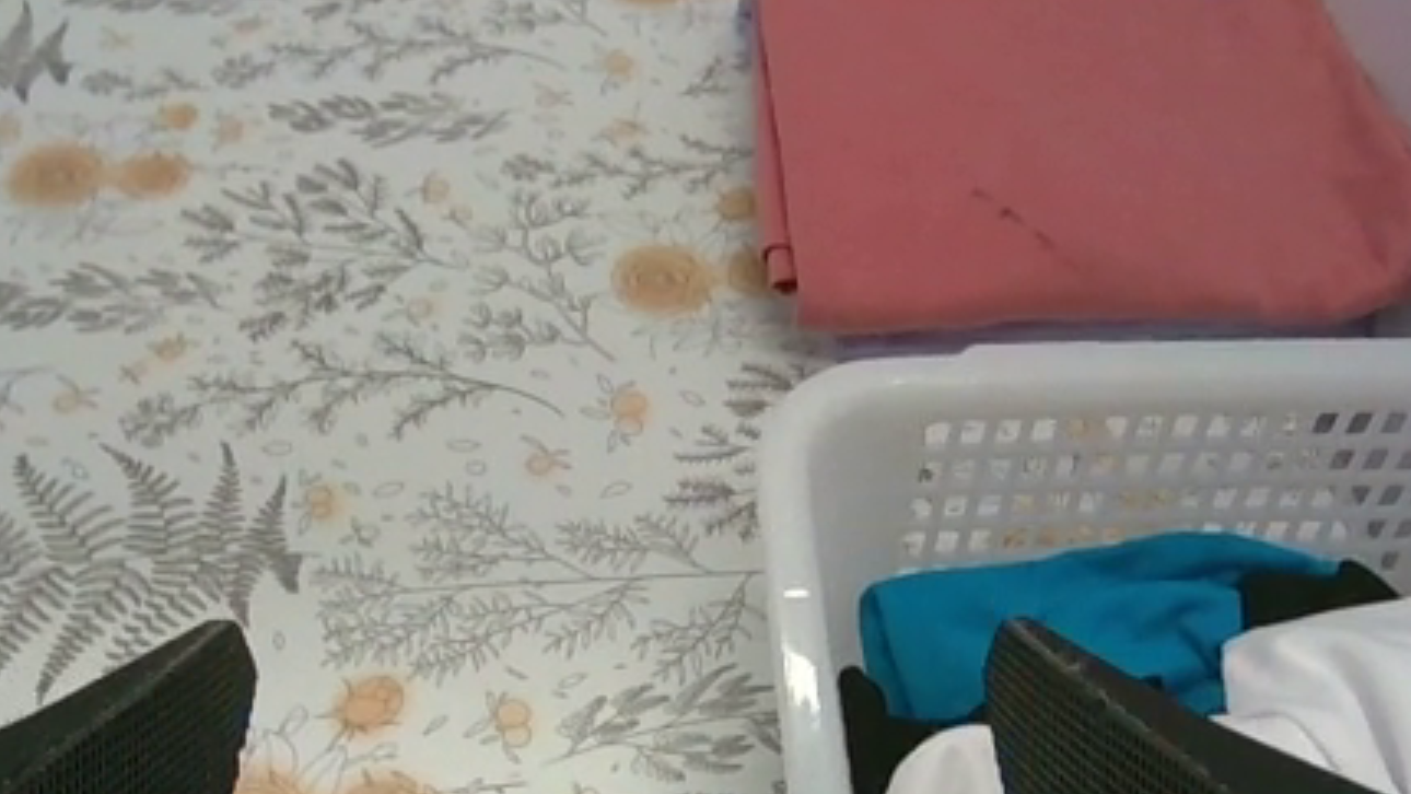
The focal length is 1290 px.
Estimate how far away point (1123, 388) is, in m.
0.356
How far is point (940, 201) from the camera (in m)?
0.469
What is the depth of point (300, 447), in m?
0.464
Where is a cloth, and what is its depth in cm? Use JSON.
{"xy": [995, 142], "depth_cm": 48.9}
